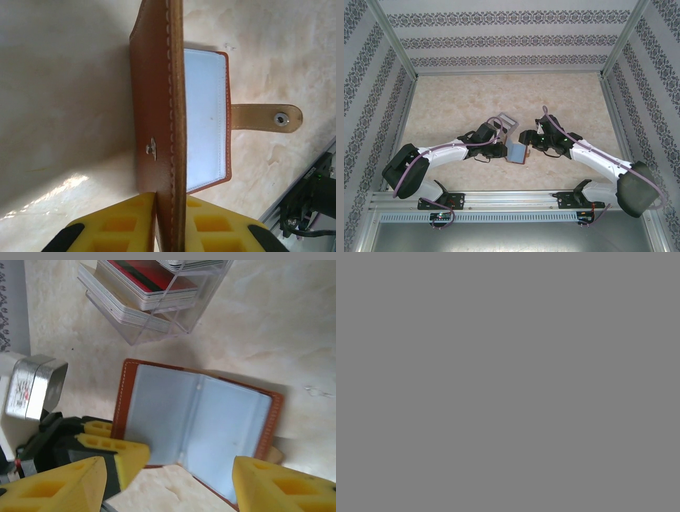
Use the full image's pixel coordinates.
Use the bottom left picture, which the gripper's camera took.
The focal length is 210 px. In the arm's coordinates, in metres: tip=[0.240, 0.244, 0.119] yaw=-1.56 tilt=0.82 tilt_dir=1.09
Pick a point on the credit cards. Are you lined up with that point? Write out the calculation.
Credit cards: pixel (152, 282)
Spot straight below the gripper: (252, 424)
Offset right in the image ~ -0.068 m
Offset up in the image ~ 0.115 m
Image right, in the arm's axes = (cos(yaw), sin(yaw)) = (cos(-1.56), sin(-1.56)) = (0.011, -1.000)
Image up, in the arm's axes = (-sin(yaw), cos(yaw)) = (1.000, 0.011)
Move = offset right * image right + offset up * image up = -0.068 * (0.011, -1.000) + 0.115 * (1.000, 0.011) = (0.114, 0.069) m
Target = tip + move = (0.240, 0.244) + (0.114, 0.069) = (0.354, 0.313) m
Length of the move = sqrt(0.114**2 + 0.069**2) = 0.133 m
Lined up (within 0.02 m)? 0.133 >= 0.02, so no
